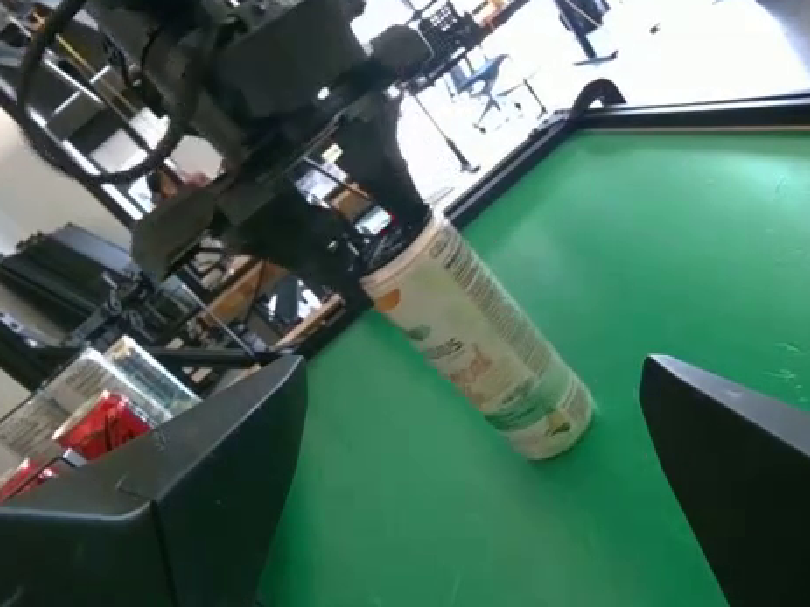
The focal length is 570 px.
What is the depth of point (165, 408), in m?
0.526
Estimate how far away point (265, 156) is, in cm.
26.4
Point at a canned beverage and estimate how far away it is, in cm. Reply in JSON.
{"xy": [480, 343], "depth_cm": 29.6}
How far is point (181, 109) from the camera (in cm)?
25.4
